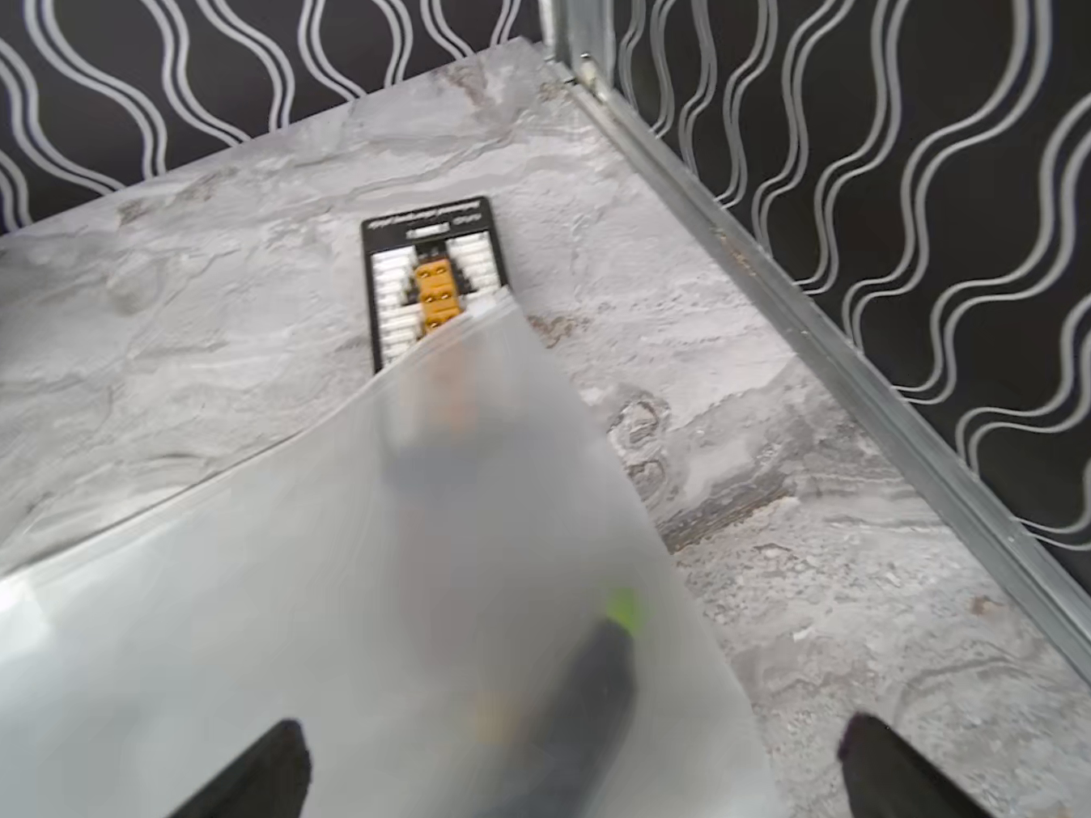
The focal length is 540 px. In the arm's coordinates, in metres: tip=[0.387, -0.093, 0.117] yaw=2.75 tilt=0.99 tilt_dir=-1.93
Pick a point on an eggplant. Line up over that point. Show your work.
Eggplant: at (591, 688)
Spot straight below the gripper: (596, 766)
Gap right in the image ~ -0.002 m
Gap up in the image ~ 0.023 m
Image right, in the arm's axes = (cos(yaw), sin(yaw)) = (cos(2.75), sin(2.75)) = (-0.924, 0.382)
Image up, in the arm's axes = (-sin(yaw), cos(yaw)) = (-0.382, -0.924)
Move = gap right * image right + gap up * image up = -0.002 * (-0.924, 0.382) + 0.023 * (-0.382, -0.924) = (-0.007, -0.022) m
Goal = tip + move = (0.387, -0.093) + (-0.007, -0.022) = (0.380, -0.115) m
Length of the move = sqrt((-0.007)**2 + (-0.022)**2) = 0.023 m
Already lined up (within 0.02 m)? 0.023 >= 0.02, so no
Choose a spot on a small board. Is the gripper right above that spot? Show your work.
Small board: at (430, 252)
Spot straight below the gripper: (596, 766)
Gap right in the image ~ -0.083 m
Gap up in the image ~ 0.208 m
Image right, in the arm's axes = (cos(yaw), sin(yaw)) = (cos(2.75), sin(2.75)) = (-0.924, 0.382)
Image up, in the arm's axes = (-sin(yaw), cos(yaw)) = (-0.382, -0.924)
Move = gap right * image right + gap up * image up = -0.083 * (-0.924, 0.382) + 0.208 * (-0.382, -0.924) = (-0.003, -0.224) m
Goal = tip + move = (0.387, -0.093) + (-0.003, -0.224) = (0.384, -0.317) m
Length of the move = sqrt((-0.003)**2 + (-0.224)**2) = 0.224 m
Lined up (within 0.02 m)? 0.224 >= 0.02, so no
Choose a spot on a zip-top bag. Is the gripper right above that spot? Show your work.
Zip-top bag: at (208, 595)
Spot straight below the gripper: (596, 766)
Gap right in the image ~ -0.158 m
Gap up in the image ~ 0.054 m
Image right, in the arm's axes = (cos(yaw), sin(yaw)) = (cos(2.75), sin(2.75)) = (-0.924, 0.382)
Image up, in the arm's axes = (-sin(yaw), cos(yaw)) = (-0.382, -0.924)
Move = gap right * image right + gap up * image up = -0.158 * (-0.924, 0.382) + 0.054 * (-0.382, -0.924) = (0.125, -0.110) m
Goal = tip + move = (0.387, -0.093) + (0.125, -0.110) = (0.512, -0.203) m
Length of the move = sqrt(0.125**2 + (-0.110)**2) = 0.167 m
Lined up (within 0.02 m)? 0.167 >= 0.02, so no
